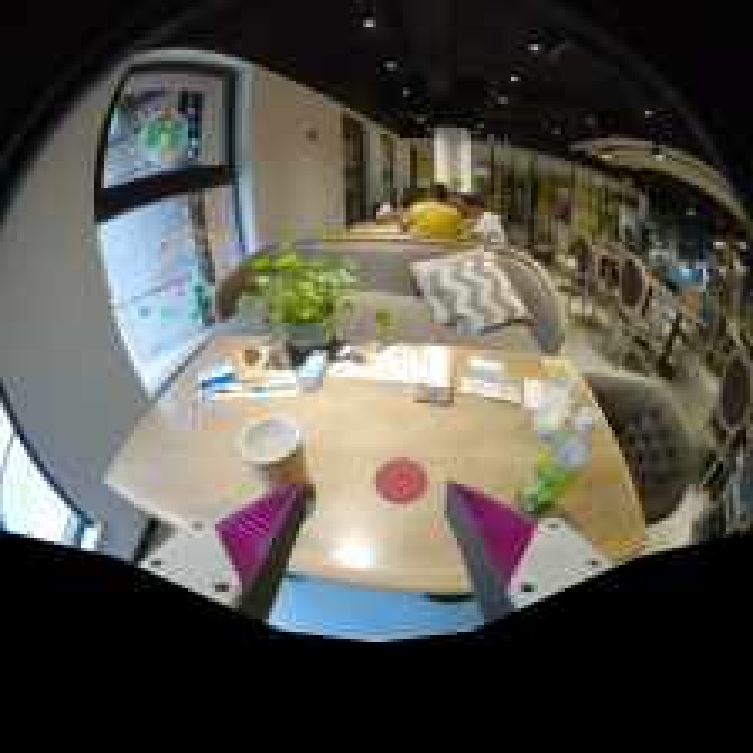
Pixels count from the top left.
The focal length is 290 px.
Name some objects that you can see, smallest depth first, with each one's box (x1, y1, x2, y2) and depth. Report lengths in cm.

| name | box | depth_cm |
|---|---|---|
| green plastic bottle | [518, 407, 598, 518] | 30.5 |
| white paper cup | [239, 417, 309, 491] | 43.8 |
| red round coaster | [376, 461, 427, 504] | 47.0 |
| small white box | [299, 350, 329, 393] | 65.2 |
| small white box | [413, 346, 454, 403] | 65.6 |
| green potted plant | [235, 242, 360, 356] | 67.0 |
| blue tissue pack | [198, 360, 235, 390] | 67.7 |
| small white box | [467, 356, 504, 380] | 69.5 |
| gray chevron pillow | [430, 255, 531, 333] | 132.3 |
| gray sofa | [212, 232, 568, 353] | 160.0 |
| wooden chair | [568, 232, 619, 323] | 250.1 |

